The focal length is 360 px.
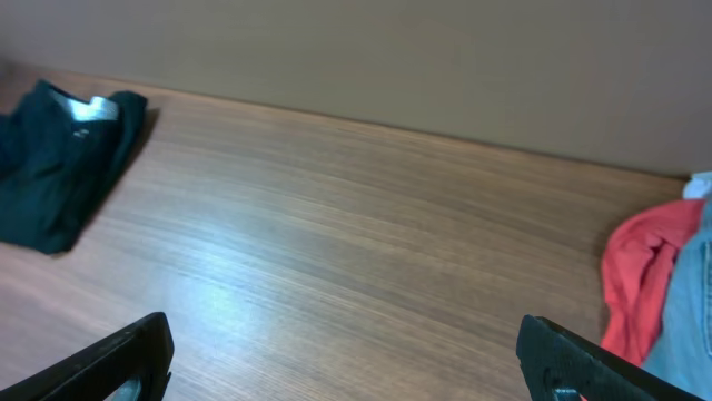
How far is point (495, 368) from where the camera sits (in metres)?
0.35

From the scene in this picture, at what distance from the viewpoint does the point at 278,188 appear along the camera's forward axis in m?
0.50

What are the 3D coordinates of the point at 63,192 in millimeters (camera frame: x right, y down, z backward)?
(-409, -10, -506)

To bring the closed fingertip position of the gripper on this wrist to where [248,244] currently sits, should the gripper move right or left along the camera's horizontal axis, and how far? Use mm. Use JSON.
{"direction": "left", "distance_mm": 133}

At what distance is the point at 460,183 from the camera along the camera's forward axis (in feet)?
1.49

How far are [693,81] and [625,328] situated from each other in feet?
0.74

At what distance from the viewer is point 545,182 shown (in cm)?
43.4

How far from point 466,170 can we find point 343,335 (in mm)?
250

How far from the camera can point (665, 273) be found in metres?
0.34

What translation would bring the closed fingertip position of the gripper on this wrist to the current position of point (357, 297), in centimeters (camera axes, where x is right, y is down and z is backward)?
(0.6, 7.6, -31.2)

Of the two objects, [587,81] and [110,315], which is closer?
[587,81]

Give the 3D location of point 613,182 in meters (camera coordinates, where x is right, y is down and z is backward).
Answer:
(0.307, -0.020, -0.420)

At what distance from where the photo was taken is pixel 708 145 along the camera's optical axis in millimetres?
359

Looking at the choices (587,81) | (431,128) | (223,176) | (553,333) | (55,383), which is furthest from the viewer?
(223,176)

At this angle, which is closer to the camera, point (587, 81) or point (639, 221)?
point (587, 81)

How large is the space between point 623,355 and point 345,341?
262 mm

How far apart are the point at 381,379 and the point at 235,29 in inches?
16.90

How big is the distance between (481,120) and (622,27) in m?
0.17

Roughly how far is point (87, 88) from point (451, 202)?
27.76 inches

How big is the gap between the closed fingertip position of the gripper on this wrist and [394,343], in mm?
309

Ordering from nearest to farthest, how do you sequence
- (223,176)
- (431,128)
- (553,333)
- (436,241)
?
(553,333)
(436,241)
(431,128)
(223,176)

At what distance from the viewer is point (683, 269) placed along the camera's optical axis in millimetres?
338

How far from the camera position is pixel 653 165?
1.339 feet

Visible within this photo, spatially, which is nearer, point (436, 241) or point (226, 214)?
point (436, 241)

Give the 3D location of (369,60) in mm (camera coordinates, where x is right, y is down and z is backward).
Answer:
(20, -157, -408)

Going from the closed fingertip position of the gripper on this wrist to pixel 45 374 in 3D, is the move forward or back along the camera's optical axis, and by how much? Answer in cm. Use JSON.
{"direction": "back", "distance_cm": 3.4}

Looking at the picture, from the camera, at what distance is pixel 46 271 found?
1.631 feet
